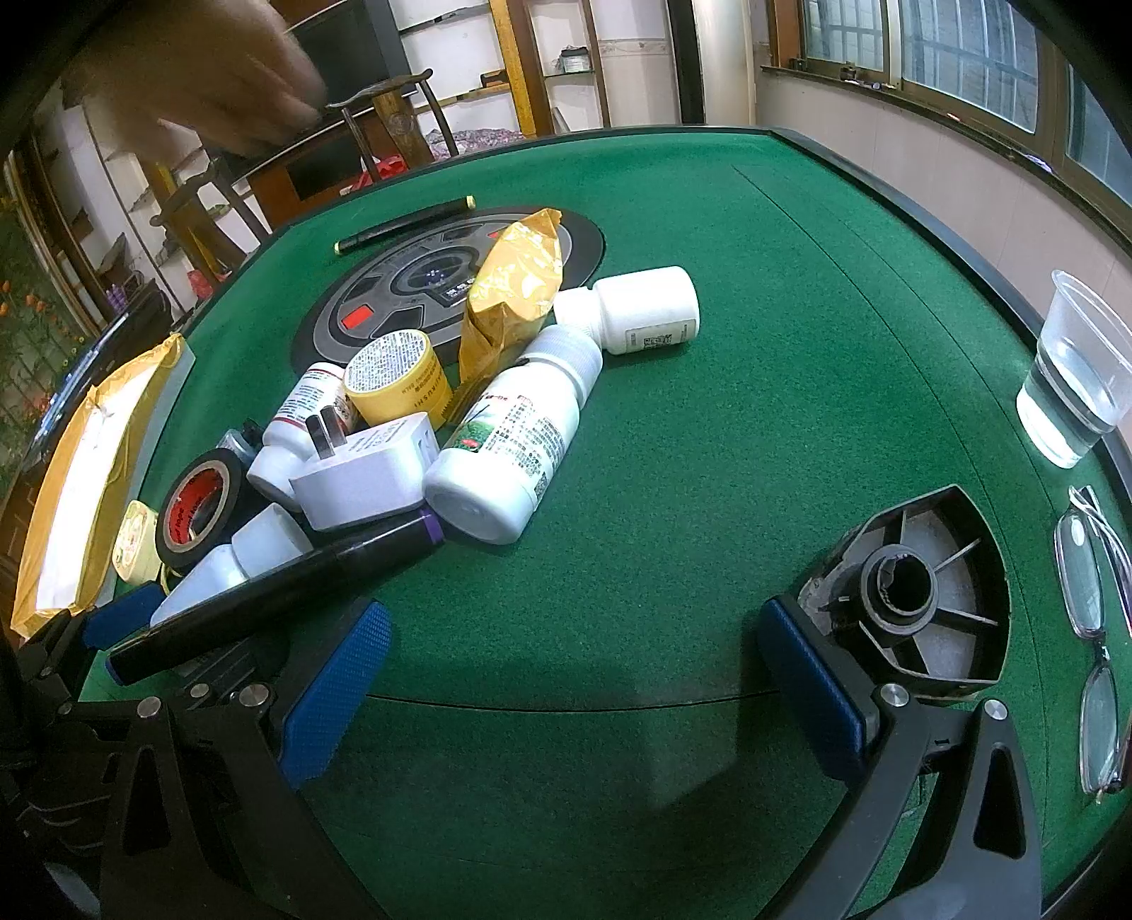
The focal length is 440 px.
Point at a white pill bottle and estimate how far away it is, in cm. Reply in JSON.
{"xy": [493, 470], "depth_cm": 11.3}
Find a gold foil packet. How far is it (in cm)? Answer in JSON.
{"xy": [516, 285], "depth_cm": 13.0}
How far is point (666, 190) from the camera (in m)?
0.294
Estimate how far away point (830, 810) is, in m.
0.073
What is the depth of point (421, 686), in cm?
11.3
